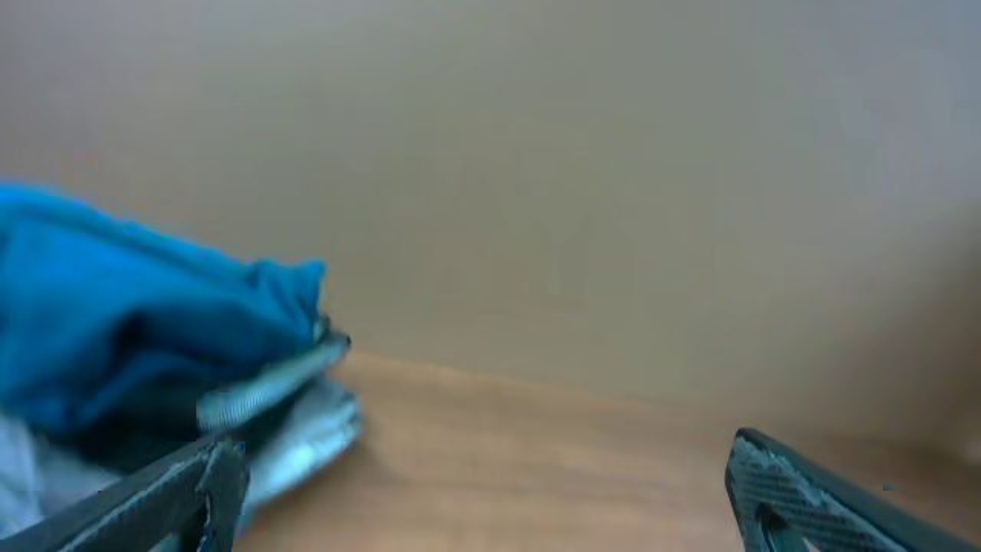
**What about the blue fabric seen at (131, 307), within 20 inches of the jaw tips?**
yes

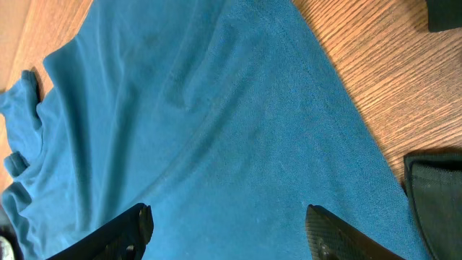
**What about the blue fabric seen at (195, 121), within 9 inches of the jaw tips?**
yes

